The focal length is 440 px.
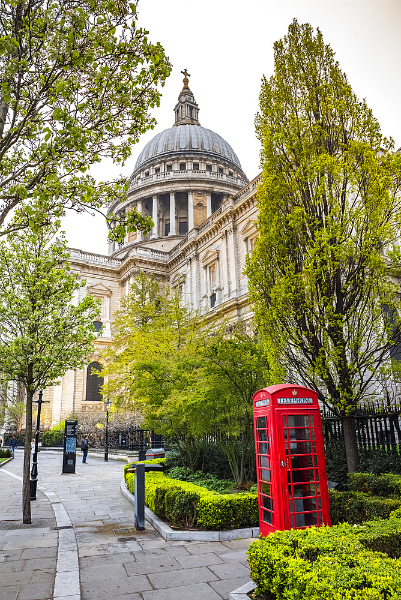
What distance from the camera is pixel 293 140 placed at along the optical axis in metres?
9.62

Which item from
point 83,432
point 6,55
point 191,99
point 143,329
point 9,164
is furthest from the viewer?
point 191,99

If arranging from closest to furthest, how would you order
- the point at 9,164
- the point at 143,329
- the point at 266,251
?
the point at 9,164
the point at 266,251
the point at 143,329

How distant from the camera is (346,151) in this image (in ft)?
29.8

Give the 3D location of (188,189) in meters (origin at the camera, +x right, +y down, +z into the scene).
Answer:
(-1.51, -14.21, 56.50)

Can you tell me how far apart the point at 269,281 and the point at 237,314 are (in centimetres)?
2197

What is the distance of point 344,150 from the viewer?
31.0 ft

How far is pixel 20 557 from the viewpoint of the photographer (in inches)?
262

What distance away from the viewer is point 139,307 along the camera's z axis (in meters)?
25.0

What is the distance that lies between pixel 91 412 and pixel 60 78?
3623 centimetres

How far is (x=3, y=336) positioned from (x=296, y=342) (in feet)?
24.4

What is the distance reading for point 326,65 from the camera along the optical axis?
10016mm

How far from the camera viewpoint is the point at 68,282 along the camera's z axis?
1050 cm

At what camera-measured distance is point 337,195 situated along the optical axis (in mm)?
9023

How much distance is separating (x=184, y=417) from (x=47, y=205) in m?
6.67

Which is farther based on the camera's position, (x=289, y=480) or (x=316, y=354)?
(x=316, y=354)

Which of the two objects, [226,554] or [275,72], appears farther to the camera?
[275,72]

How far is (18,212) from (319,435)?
576cm

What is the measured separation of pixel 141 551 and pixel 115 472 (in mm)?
13203

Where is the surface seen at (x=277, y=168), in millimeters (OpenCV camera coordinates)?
(1719, -2946, 9836)

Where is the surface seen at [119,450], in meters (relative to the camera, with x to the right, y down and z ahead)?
(-5.12, 9.54, 27.77)

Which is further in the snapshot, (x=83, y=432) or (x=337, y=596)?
(x=83, y=432)

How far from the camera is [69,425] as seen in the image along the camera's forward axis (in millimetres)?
19719
